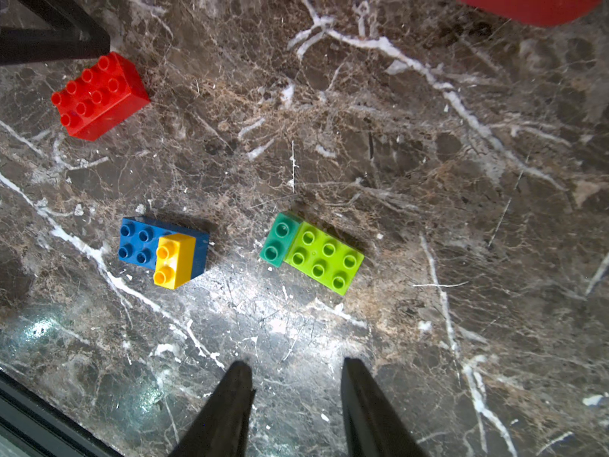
For the log: distance between the red lego brick at (x=100, y=96) and point (x=254, y=27) (cm)? Reply in plain English. Roughly 12.1 centimeters in a straight line.
Give me the depth of the red lego brick at (x=100, y=96). In cm, please. Reply in plain English. 18.1 centimeters or so.
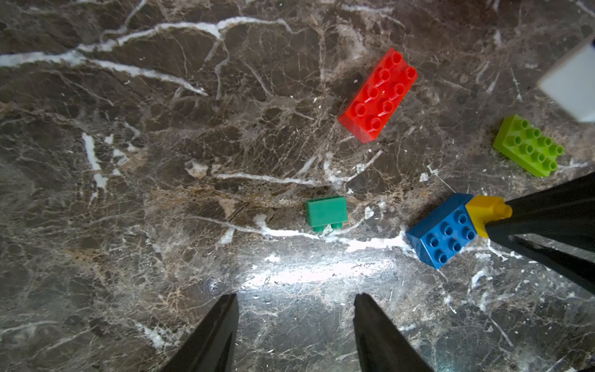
For the log: distance between point (x=500, y=168) and the table at (x=129, y=161) (cm)? Reply in plain English. Roughly 33.7 centimeters in a straight line.
Give me the depth of point (x=500, y=168). In cm, please. Reply in plain English. 21.1 centimeters or so.
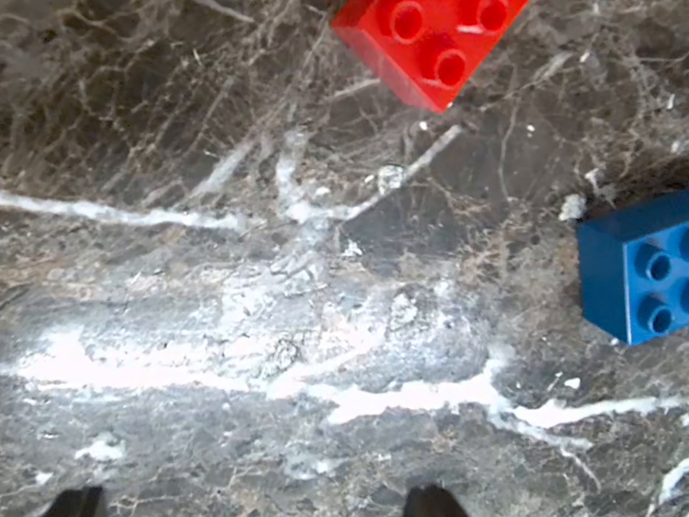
For the log: distance between point (x=399, y=385) and point (x=393, y=130) (cm)? Reply in plain English. Roughly 7.5 centimeters in a straight line.
Give me the depth of point (x=244, y=161). In cm, please. Reply in plain English. 16.6 centimeters or so.
